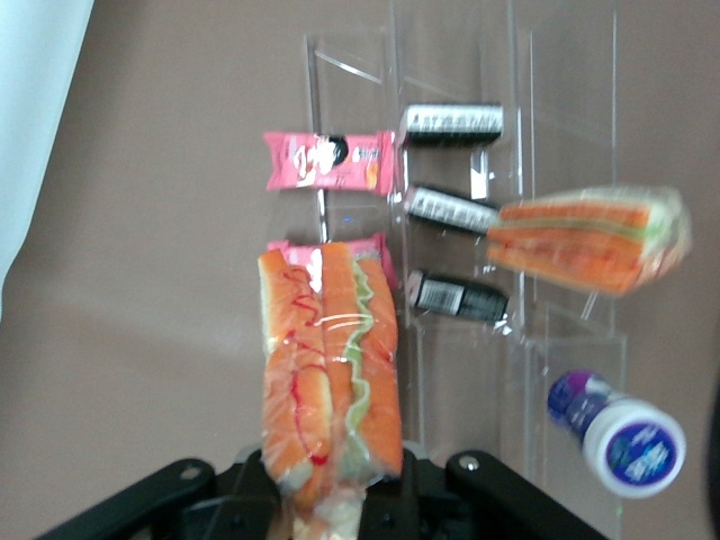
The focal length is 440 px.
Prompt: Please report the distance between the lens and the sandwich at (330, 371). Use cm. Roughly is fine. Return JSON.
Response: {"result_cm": 12}

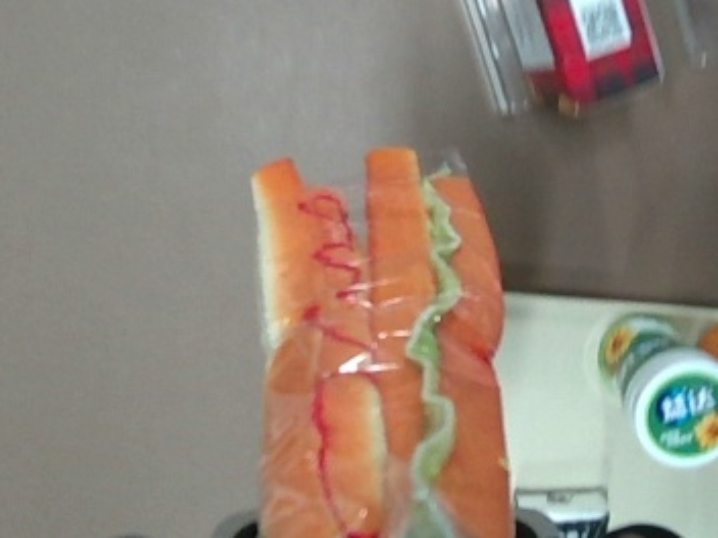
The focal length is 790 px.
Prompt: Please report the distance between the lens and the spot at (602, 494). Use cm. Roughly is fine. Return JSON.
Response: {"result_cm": 46}

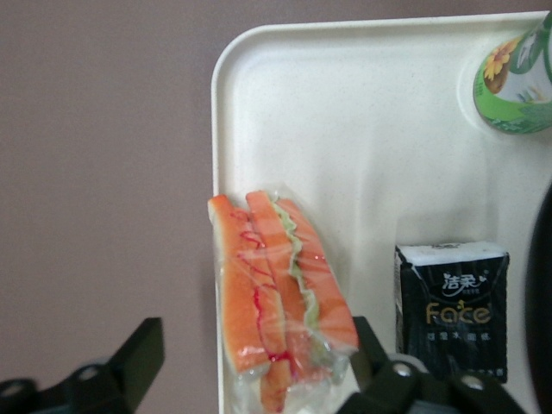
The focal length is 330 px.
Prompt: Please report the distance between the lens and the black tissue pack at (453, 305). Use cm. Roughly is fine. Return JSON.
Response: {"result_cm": 17}

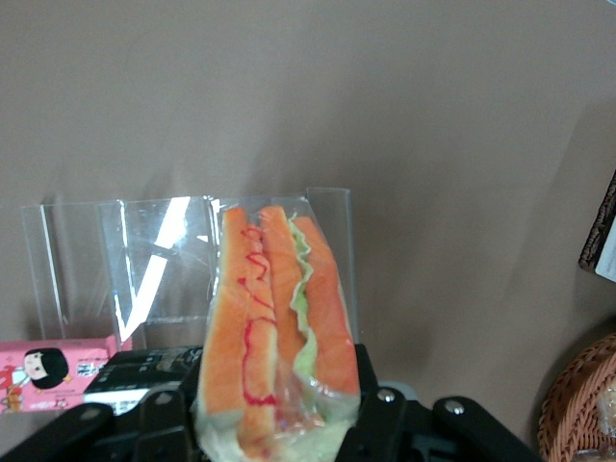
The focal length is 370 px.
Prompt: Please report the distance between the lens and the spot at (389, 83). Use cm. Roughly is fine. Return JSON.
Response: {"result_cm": 35}

